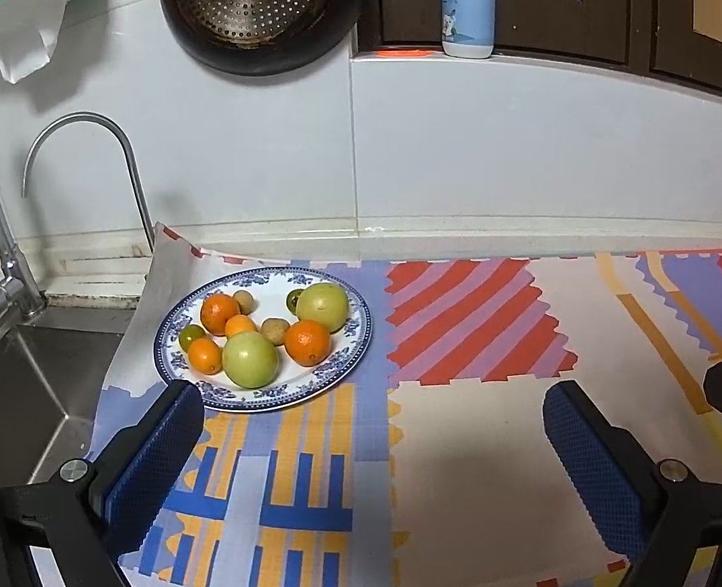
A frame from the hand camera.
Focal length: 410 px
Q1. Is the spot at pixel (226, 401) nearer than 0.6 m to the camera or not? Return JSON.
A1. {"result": true}

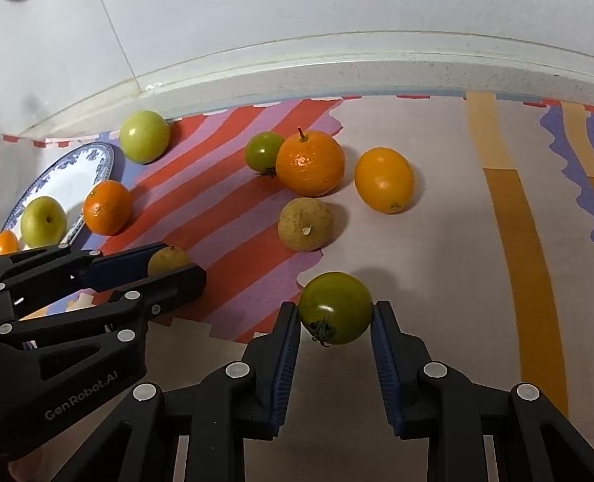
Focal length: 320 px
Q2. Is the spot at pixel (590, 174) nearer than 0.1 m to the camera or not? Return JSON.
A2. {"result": false}

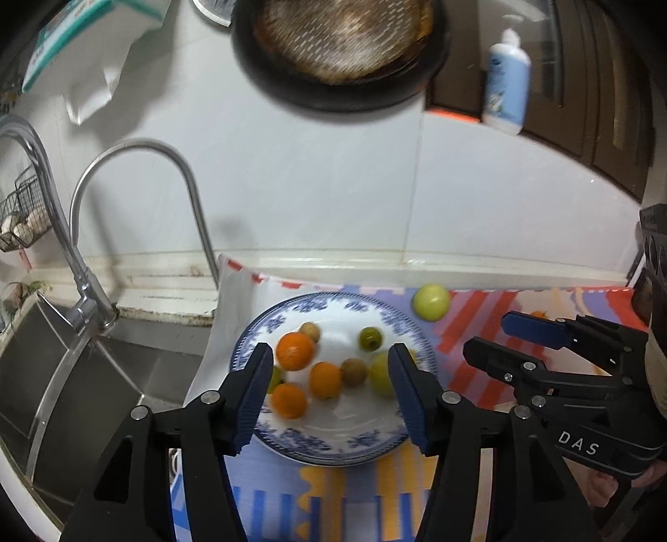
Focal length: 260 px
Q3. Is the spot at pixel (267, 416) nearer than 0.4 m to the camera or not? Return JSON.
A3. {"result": true}

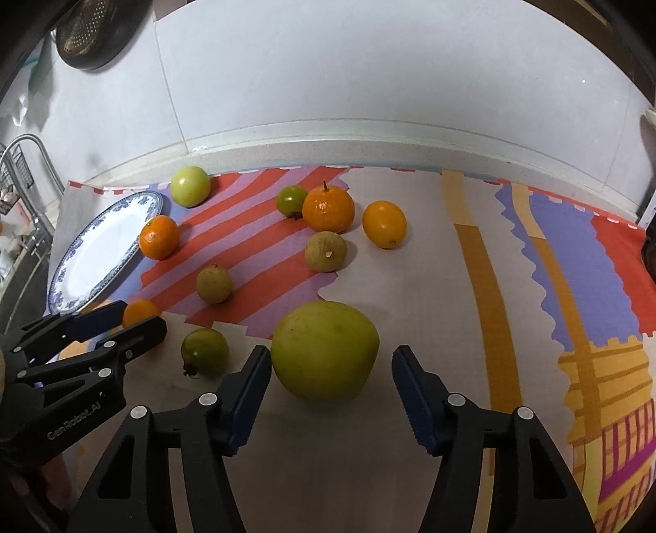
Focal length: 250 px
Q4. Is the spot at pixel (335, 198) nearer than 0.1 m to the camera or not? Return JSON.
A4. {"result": false}

